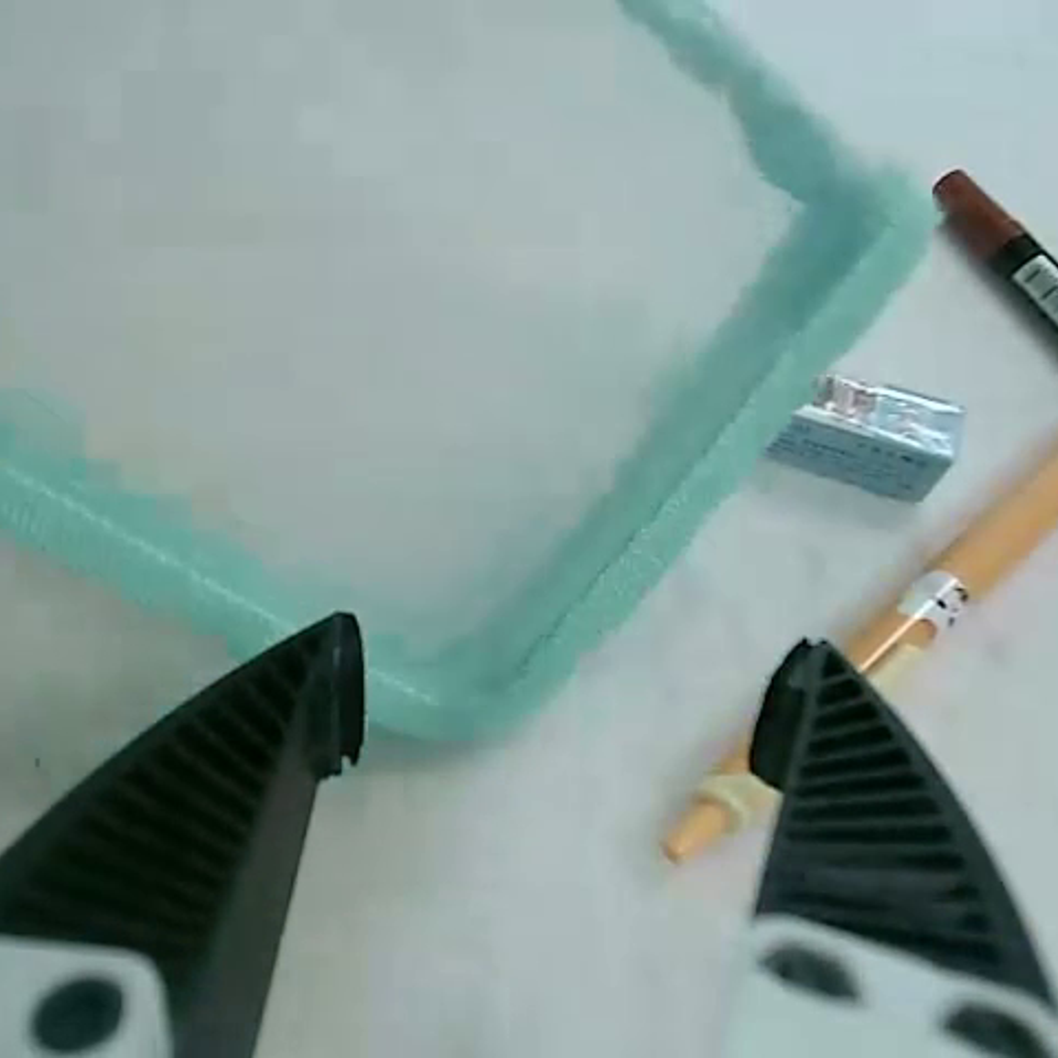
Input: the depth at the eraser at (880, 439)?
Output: Looking through the camera, the eraser at (880, 439) is about 18.6 centimetres away.
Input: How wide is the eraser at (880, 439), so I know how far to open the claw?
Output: The physical width of the eraser at (880, 439) comes out to 1.9 centimetres.
